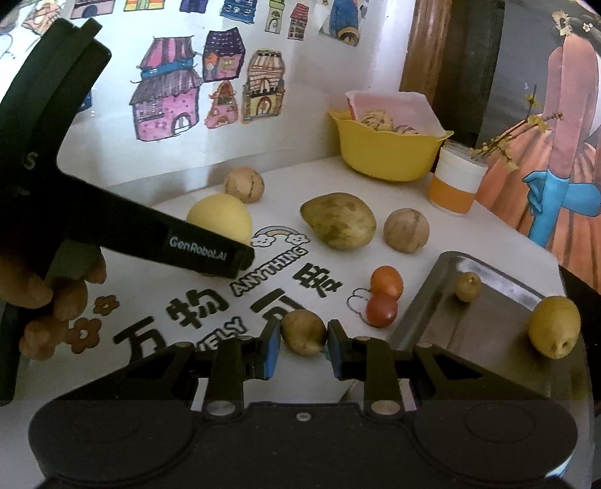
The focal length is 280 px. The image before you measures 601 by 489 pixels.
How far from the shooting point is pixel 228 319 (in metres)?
0.18

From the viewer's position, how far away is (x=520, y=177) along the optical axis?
554 mm

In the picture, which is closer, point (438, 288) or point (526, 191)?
point (438, 288)

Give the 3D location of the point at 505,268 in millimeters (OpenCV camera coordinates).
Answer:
(266, 12, 301)

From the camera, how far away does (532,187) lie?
540 mm

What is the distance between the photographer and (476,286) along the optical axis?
221 millimetres

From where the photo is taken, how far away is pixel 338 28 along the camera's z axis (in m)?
0.35

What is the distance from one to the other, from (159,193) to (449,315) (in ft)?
1.08

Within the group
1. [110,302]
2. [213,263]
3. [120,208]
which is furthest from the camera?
[110,302]

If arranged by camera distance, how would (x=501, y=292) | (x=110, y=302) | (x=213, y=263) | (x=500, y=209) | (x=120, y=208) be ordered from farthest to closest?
(x=500, y=209) → (x=501, y=292) → (x=110, y=302) → (x=213, y=263) → (x=120, y=208)

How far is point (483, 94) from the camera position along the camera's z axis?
0.53 meters

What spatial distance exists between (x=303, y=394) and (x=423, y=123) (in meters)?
0.46

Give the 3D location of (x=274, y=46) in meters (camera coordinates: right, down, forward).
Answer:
(-0.039, -0.281, 0.291)

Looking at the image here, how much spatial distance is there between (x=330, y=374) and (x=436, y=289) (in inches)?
5.12

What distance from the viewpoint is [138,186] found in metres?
0.26

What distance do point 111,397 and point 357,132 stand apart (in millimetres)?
428

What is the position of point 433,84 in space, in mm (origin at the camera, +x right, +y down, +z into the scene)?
(260, -352, 440)

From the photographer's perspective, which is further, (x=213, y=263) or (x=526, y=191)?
(x=526, y=191)

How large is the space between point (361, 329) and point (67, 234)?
18.5 cm

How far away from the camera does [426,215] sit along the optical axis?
1.246 ft

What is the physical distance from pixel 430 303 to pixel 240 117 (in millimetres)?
297

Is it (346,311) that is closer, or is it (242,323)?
(242,323)

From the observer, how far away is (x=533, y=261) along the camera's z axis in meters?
0.33
